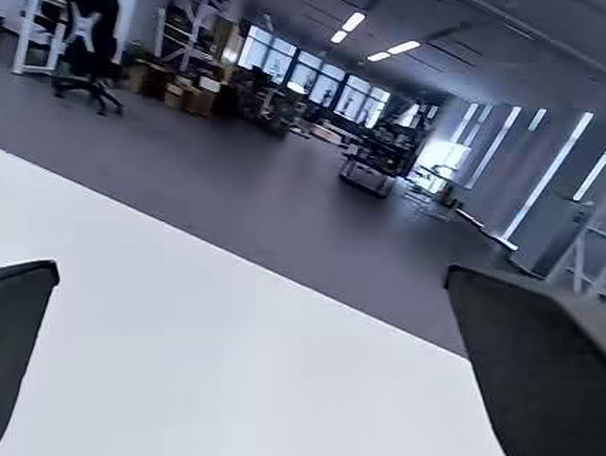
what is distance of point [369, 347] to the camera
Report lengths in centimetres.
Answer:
approximately 41.4 cm
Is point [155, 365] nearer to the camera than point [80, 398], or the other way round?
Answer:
point [80, 398]
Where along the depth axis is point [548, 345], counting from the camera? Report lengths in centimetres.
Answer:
approximately 7.1 cm
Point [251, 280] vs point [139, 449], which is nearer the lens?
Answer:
point [139, 449]
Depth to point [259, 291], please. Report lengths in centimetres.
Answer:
approximately 40.4 cm
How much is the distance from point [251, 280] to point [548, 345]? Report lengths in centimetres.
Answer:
approximately 36.2 cm
